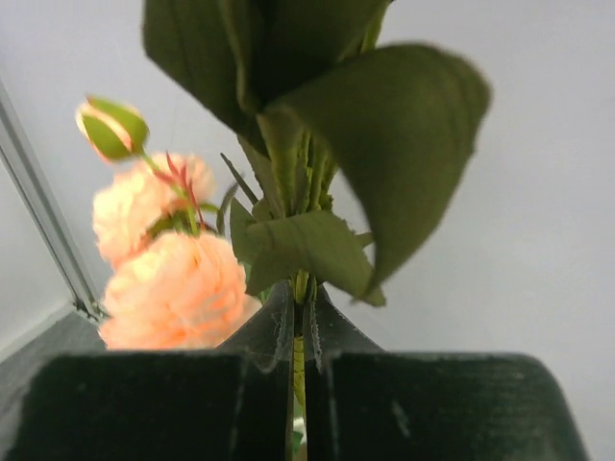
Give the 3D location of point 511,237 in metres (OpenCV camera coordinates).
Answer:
(0.127, 0.004, 0.231)

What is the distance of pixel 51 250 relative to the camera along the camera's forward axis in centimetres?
59.1

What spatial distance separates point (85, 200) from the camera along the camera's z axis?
0.489 metres

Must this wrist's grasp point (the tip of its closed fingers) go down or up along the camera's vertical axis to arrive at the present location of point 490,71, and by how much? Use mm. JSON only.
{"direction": "up", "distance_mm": 102}

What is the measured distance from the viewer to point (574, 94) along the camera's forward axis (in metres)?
0.176

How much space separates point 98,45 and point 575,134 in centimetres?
36.8

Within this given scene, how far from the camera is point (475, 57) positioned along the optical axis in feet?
0.619

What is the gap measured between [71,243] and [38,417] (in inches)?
25.71

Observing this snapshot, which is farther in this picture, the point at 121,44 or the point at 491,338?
the point at 121,44

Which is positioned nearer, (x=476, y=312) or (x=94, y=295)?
(x=476, y=312)

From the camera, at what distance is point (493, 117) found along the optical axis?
0.198 m

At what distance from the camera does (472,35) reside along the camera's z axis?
18.4 cm

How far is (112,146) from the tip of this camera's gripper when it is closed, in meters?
0.101

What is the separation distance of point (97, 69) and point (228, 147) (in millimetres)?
157

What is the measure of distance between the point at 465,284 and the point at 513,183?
0.084 meters

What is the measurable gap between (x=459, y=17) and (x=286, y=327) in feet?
0.579

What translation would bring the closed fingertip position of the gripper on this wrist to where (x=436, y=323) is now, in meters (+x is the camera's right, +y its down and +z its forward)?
(0.106, 0.052, 0.148)

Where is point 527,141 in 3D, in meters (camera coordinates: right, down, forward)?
(0.117, -0.048, 0.197)

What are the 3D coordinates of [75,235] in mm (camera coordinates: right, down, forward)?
(-351, 7, 567)

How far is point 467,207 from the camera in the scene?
0.768ft

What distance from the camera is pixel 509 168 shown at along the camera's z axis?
0.209m

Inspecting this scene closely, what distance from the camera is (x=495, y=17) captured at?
0.576ft

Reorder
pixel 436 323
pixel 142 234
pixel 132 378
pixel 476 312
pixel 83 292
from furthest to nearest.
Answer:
pixel 83 292 → pixel 436 323 → pixel 476 312 → pixel 142 234 → pixel 132 378

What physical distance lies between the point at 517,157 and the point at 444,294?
0.381 ft

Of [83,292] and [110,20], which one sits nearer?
[110,20]

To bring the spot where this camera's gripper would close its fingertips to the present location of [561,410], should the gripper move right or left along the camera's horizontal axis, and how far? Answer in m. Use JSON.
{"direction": "right", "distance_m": 0.023}

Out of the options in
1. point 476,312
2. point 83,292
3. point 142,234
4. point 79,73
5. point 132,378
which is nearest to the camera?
point 132,378
